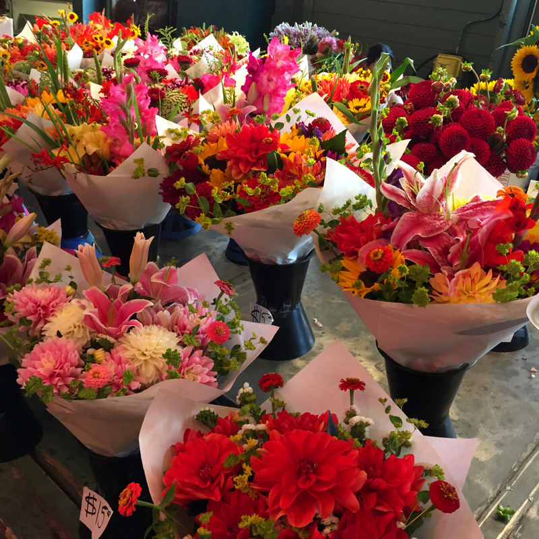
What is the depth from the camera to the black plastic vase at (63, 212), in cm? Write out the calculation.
Opposite edges: (30, 189), (87, 233)
True size parallel to the image plane: about 22.4 cm
Size in the image = sqrt((87 - 30)^2 + (233 - 189)^2) = 72 px
Focal length: about 530 px
Distance = focal length * true size / size in the image = 530 * 22.4 / 72 = 164.9 cm
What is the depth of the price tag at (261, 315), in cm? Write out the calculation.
Opposite edges: (250, 316), (272, 316)
True size parallel to the image plane: about 4.2 cm
Size in the image = 272 - 250 = 22 px
Distance = focal length * true size / size in the image = 530 * 4.2 / 22 = 101.2 cm
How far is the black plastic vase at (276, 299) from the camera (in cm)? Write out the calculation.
Opposite edges: (281, 264), (290, 360)
True size parallel to the image plane: about 24.3 cm
Size in the image = sqrt((290 - 281)^2 + (360 - 264)^2) = 96 px
Distance = focal length * true size / size in the image = 530 * 24.3 / 96 = 134.2 cm
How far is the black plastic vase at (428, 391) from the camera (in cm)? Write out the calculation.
Opposite edges: (377, 346), (470, 367)
True size parallel to the image plane: about 17.0 cm
Size in the image = sqrt((470 - 377)^2 + (367 - 346)^2) = 95 px
Distance = focal length * true size / size in the image = 530 * 17.0 / 95 = 94.8 cm
